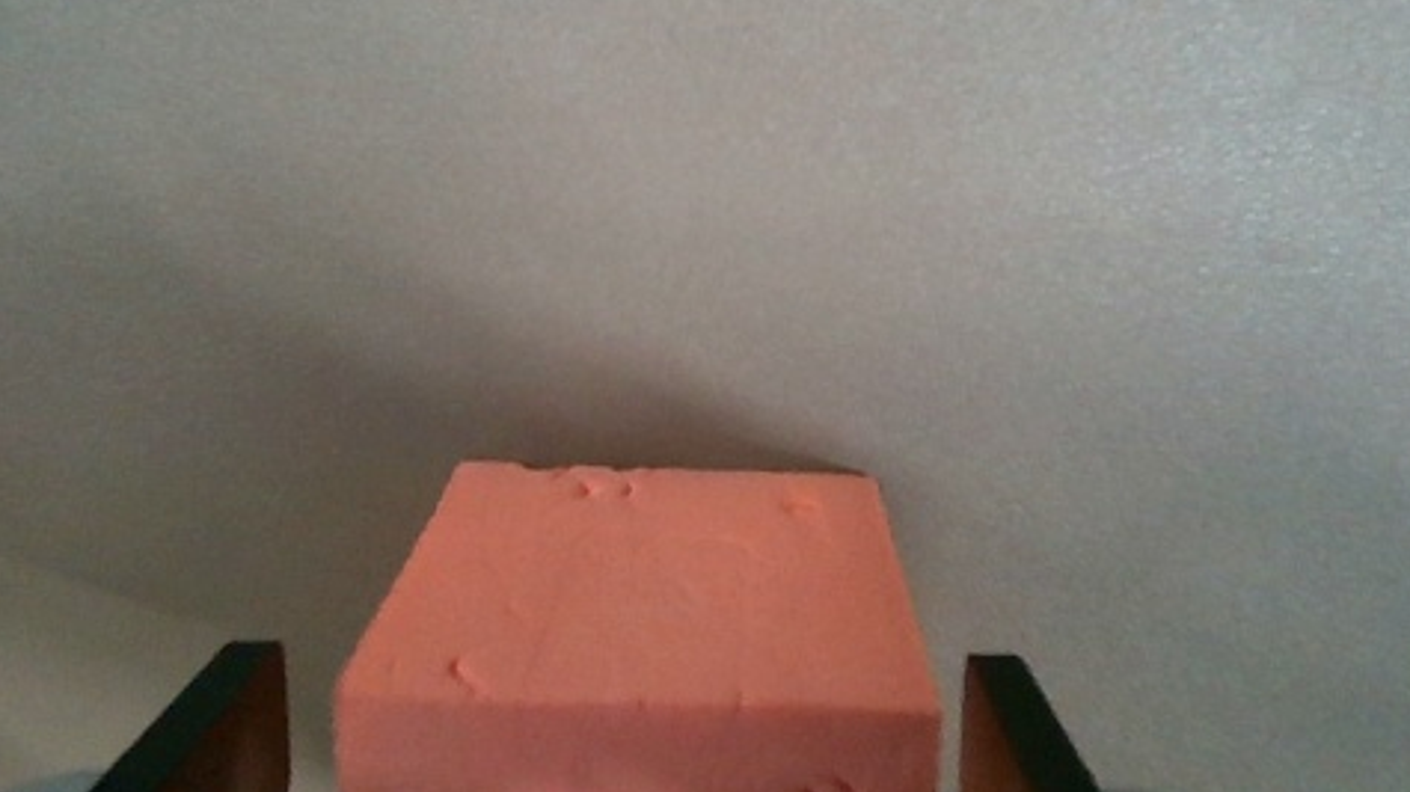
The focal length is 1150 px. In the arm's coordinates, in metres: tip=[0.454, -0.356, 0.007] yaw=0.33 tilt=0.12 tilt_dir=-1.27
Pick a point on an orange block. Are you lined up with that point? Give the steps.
Orange block: pixel (636, 725)
Spot straight below the gripper: (625, 711)
Error right in the picture ≈ 0.005 m
Error up in the picture ≈ 0.027 m
Picture right, in the arm's axes = (cos(yaw), sin(yaw)) = (cos(0.33), sin(0.33)) = (0.946, 0.324)
Picture up, in the arm's axes = (-sin(yaw), cos(yaw)) = (-0.324, 0.946)
Move = error right × picture right + error up × picture up = 0.005 × (0.946, 0.324) + 0.027 × (-0.324, 0.946) = (-0.004, 0.027) m
New position = tip + move = (0.454, -0.356) + (-0.004, 0.027) = (0.450, -0.329) m
Length of the move = √((-0.004)² + 0.027²) = 0.027 m
Lined up (within 0.02 m)? 0.027 ≥ 0.02, so no
